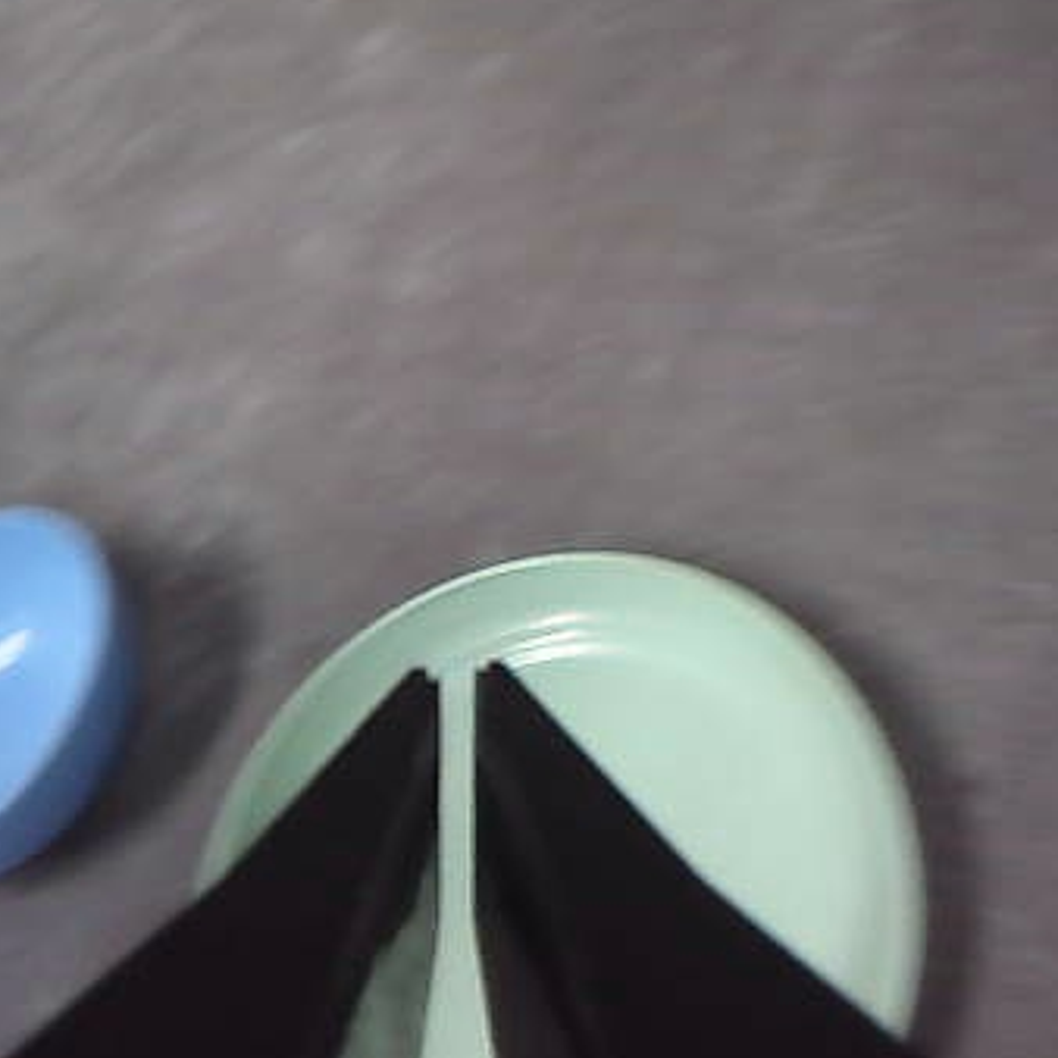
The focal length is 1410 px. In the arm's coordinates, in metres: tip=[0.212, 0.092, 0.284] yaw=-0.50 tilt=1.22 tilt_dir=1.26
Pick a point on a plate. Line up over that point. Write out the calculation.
Plate: pixel (740, 774)
Spot straight below the gripper: below the image
Gap right in the image: about -0.035 m
Gap up in the image: about 0.139 m
Image right, in the arm's axes = (cos(yaw), sin(yaw)) = (cos(-0.50), sin(-0.50)) = (0.878, -0.479)
Image up, in the arm's axes = (-sin(yaw), cos(yaw)) = (0.479, 0.878)
Move = gap right * image right + gap up * image up = -0.035 * (0.878, -0.479) + 0.139 * (0.479, 0.878) = (0.036, 0.139) m
New position = tip + move = (0.212, 0.092) + (0.036, 0.139) = (0.248, 0.231) m
Length of the move = sqrt(0.036^2 + 0.139^2) = 0.144 m
Already lined up (within 0.02 m)? 0.144 >= 0.02, so no
